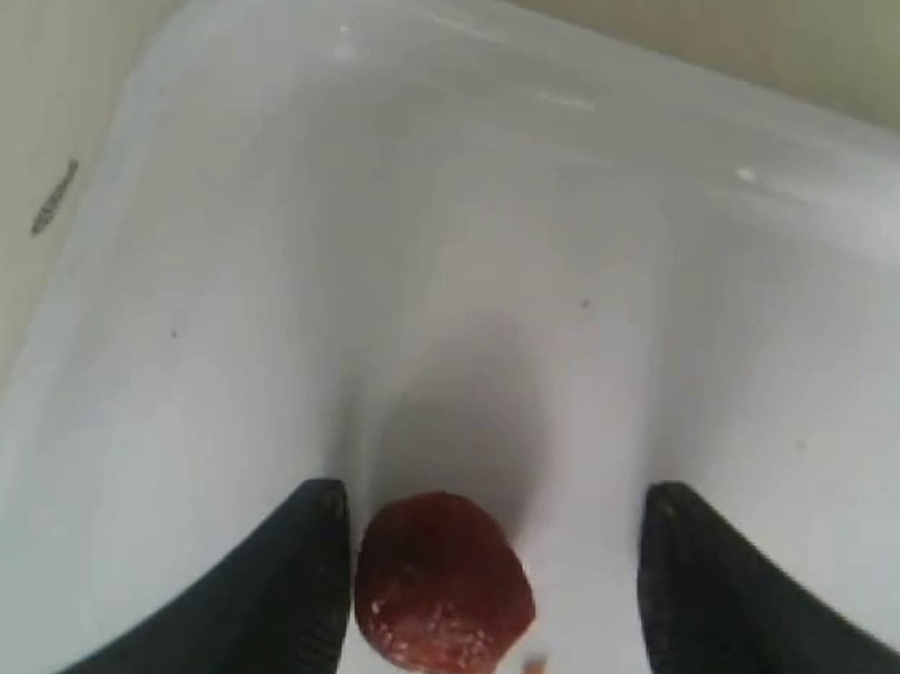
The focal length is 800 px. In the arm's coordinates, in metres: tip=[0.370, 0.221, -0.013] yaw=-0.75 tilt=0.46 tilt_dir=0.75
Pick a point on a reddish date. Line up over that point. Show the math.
Reddish date: pixel (443, 593)
Spot straight below the gripper: (490, 531)
Offset right in the image ~ -0.007 m
Offset up in the image ~ -0.007 m
Image right, in the arm's axes = (cos(yaw), sin(yaw)) = (cos(-0.75), sin(-0.75)) = (0.732, -0.682)
Image up, in the arm's axes = (-sin(yaw), cos(yaw)) = (0.682, 0.732)
Move = offset right * image right + offset up * image up = -0.007 * (0.732, -0.682) + (-0.007) * (0.682, 0.732) = (-0.010, 0.000) m
New position = tip + move = (0.370, 0.221) + (-0.010, 0.000) = (0.360, 0.221) m
Length of the move = sqrt((-0.010)**2 + 0.000**2) = 0.010 m
Lined up before the move (within 0.02 m)? 0.010 < 0.02, so yes
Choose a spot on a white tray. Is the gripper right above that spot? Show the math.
White tray: pixel (415, 235)
Spot straight below the gripper: (490, 531)
Offset right in the image ~ -0.013 m
Offset up in the image ~ 0.046 m
Image right, in the arm's axes = (cos(yaw), sin(yaw)) = (cos(-0.75), sin(-0.75)) = (0.732, -0.682)
Image up, in the arm's axes = (-sin(yaw), cos(yaw)) = (0.682, 0.732)
Move = offset right * image right + offset up * image up = -0.013 * (0.732, -0.682) + 0.046 * (0.682, 0.732) = (0.022, 0.043) m
New position = tip + move = (0.370, 0.221) + (0.022, 0.043) = (0.392, 0.264) m
Length of the move = sqrt(0.022**2 + 0.043**2) = 0.048 m
Lined up (within 0.02 m)? 0.048 >= 0.02, so no
